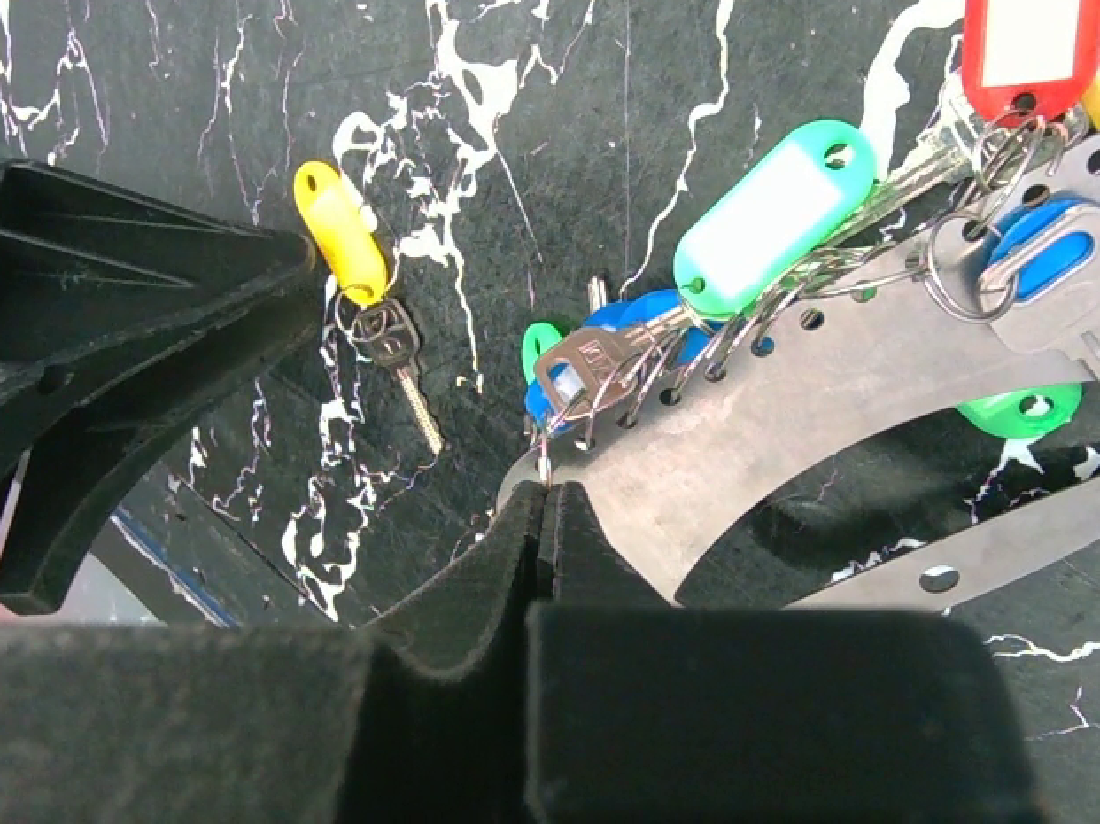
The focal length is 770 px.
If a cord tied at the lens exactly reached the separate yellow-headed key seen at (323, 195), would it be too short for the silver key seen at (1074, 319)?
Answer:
no
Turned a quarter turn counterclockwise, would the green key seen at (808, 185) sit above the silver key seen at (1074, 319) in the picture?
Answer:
no
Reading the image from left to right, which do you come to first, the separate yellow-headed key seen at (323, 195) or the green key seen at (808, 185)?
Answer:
the separate yellow-headed key
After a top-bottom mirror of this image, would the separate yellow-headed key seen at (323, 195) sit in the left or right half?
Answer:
left
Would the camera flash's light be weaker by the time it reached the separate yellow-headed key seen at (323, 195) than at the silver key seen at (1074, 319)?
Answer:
yes
